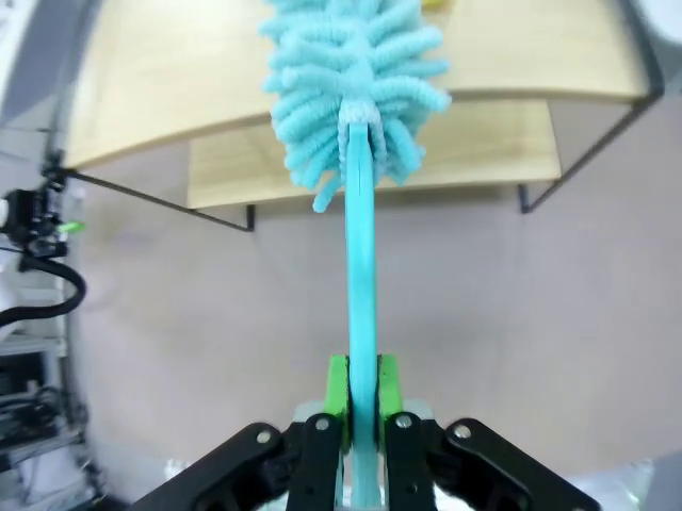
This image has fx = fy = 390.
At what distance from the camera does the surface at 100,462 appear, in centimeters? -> 170.3 cm from the camera.
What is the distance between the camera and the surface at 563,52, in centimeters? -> It's about 16.0 cm away.
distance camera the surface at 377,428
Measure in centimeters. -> The surface at 377,428 sits about 12.2 cm away.
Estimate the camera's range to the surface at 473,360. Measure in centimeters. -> The surface at 473,360 sits about 48.7 cm away.
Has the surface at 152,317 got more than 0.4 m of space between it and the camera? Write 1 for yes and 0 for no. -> 1
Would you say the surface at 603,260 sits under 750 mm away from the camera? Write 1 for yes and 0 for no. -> 1
